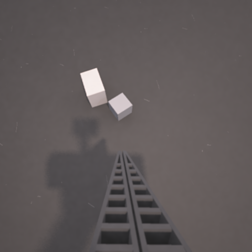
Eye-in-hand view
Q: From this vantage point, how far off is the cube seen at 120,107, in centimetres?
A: 25.2 centimetres
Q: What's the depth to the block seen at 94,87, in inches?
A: 9.8 inches
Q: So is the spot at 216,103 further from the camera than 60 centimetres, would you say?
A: no
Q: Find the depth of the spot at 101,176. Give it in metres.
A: 0.242 metres
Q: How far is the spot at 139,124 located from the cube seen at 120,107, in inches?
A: 2.1 inches
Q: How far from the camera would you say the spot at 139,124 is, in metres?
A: 0.275 metres
